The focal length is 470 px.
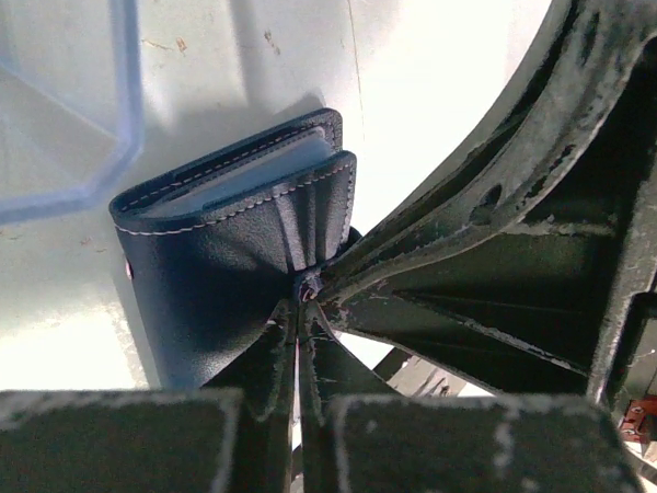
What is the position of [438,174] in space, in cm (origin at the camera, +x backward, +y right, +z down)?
(-12.8, 2.9, -1.9)

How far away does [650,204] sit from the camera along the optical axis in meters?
0.07

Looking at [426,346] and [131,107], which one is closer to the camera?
[131,107]

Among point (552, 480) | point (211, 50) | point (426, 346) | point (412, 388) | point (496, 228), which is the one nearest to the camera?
point (552, 480)

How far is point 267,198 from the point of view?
122 mm

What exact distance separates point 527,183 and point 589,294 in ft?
0.14

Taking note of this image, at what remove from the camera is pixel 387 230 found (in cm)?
13.2

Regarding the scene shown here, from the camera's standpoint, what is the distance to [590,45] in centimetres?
6.5

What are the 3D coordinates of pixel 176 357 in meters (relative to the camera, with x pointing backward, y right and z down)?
(-0.128, -0.042, 0.031)

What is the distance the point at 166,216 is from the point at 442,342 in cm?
8.3

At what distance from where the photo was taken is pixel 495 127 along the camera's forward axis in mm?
110

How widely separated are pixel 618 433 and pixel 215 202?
9.7 centimetres

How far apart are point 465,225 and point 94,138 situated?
3.16 inches

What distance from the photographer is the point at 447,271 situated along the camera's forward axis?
0.383 ft

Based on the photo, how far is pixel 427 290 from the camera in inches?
4.91

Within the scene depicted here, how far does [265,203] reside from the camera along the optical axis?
122 millimetres

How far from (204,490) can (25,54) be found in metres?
0.09

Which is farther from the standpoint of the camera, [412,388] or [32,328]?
[412,388]

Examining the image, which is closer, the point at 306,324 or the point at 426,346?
the point at 306,324

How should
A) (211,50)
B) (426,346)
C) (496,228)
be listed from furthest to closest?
1. (426,346)
2. (211,50)
3. (496,228)

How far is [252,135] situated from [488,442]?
112 mm

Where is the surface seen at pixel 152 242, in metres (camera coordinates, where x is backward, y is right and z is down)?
(-0.105, -0.040, -0.001)

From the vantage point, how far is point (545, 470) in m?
0.03
